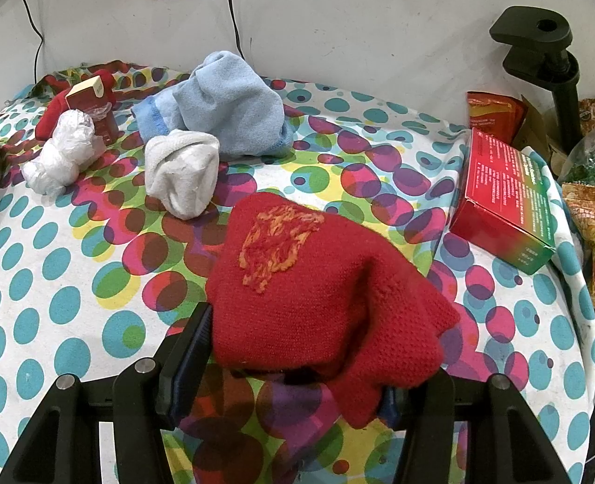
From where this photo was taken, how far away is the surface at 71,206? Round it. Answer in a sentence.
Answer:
As far as I can tell, the surface at 71,206 is 16cm from the camera.
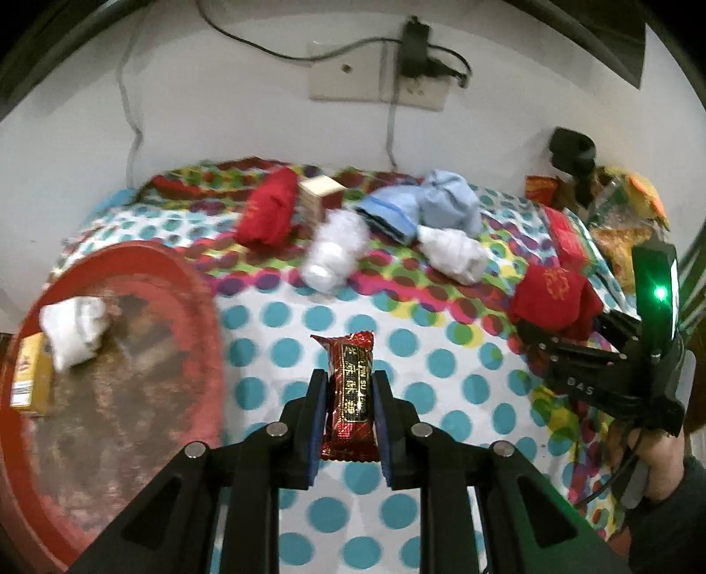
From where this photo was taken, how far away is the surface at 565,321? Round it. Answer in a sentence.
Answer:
As far as I can tell, the surface at 565,321 is 18cm from the camera.
